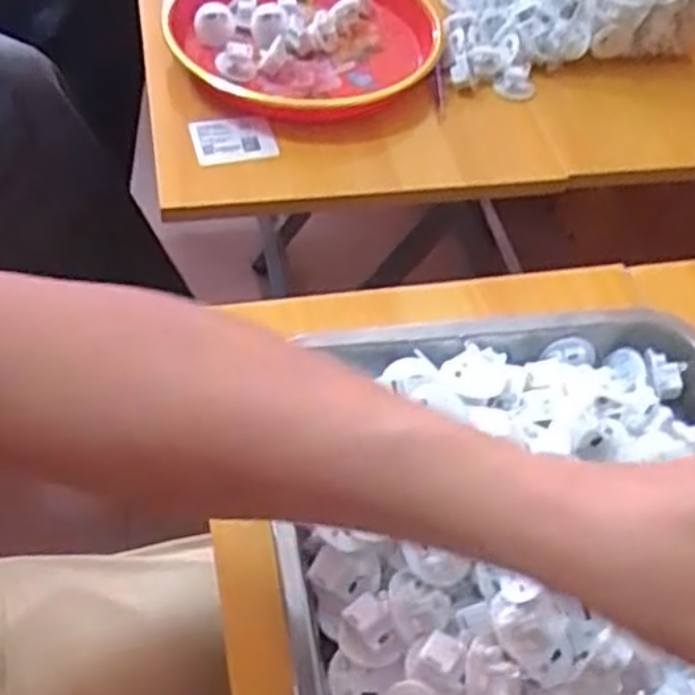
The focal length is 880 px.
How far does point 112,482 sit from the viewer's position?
1.039 ft

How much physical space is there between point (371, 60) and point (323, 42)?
0.043m

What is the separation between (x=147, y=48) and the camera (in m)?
0.909

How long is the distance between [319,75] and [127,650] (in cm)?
45.8

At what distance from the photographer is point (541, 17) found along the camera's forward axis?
0.736 m

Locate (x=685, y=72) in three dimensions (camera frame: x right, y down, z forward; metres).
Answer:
(0.288, -0.236, 0.750)

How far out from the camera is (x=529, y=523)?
25.9cm

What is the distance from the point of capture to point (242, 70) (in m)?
0.689

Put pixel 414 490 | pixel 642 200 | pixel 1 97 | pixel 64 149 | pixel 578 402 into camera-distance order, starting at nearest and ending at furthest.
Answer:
1. pixel 414 490
2. pixel 578 402
3. pixel 1 97
4. pixel 64 149
5. pixel 642 200

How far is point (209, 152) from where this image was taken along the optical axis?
2.096ft

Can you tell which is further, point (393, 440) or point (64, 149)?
point (64, 149)

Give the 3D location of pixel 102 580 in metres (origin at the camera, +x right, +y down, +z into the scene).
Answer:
(-0.138, 0.131, 0.497)

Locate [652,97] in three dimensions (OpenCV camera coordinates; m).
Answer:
(0.263, -0.217, 0.760)

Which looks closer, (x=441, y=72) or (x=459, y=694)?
(x=459, y=694)

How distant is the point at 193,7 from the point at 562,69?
311 mm

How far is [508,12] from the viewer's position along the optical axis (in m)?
0.745

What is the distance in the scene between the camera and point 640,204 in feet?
3.025

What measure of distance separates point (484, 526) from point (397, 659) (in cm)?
14.1

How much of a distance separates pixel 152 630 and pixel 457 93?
472 mm

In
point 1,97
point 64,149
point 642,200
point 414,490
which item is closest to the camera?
point 414,490

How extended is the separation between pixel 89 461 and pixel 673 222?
30.52 inches

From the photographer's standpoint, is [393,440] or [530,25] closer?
[393,440]

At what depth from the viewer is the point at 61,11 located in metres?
0.897
